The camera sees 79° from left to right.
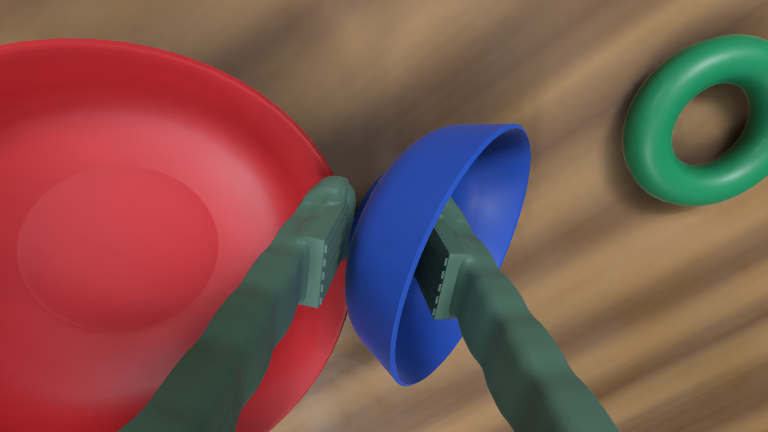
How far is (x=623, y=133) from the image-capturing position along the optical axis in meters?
0.194

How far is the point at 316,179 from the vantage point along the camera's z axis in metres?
0.178

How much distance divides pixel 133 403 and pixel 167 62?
14.3cm

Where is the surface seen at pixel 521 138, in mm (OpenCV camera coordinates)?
(49, -28, 169)

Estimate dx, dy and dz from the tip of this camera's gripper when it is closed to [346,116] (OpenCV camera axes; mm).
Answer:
(-14, -43, 17)

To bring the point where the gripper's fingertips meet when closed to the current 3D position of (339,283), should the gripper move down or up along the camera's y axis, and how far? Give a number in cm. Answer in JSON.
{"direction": "down", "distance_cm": 2.5}

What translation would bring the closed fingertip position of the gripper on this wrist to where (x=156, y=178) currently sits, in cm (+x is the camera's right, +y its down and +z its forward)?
(-9.0, -1.7, 1.2)

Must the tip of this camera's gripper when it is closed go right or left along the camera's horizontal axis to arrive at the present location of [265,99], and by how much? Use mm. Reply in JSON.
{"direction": "left", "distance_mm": 37}

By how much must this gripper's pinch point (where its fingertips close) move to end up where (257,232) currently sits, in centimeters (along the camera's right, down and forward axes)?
(-5.5, 0.5, 3.2)

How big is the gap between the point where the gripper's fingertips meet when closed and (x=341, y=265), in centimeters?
2.7

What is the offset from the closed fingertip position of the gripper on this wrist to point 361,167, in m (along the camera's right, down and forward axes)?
(-0.008, -0.023, 0.026)

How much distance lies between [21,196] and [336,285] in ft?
0.389

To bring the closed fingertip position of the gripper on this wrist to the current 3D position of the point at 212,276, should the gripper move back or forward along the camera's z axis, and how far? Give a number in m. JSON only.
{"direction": "forward", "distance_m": 0.034}

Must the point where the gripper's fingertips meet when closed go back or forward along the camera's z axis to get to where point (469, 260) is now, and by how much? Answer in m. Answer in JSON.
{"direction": "back", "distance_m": 0.037}

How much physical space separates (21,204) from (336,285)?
0.118 meters

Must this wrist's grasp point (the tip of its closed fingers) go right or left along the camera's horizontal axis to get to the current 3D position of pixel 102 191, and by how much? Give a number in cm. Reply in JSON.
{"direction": "left", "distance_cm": 10.7}

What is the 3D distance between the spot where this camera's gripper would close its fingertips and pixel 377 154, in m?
0.037

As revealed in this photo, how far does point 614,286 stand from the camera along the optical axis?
233 millimetres

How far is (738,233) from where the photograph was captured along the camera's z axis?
223 mm

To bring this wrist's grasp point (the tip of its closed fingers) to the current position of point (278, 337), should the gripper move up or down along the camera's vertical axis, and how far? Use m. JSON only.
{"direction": "down", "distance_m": 0.030}
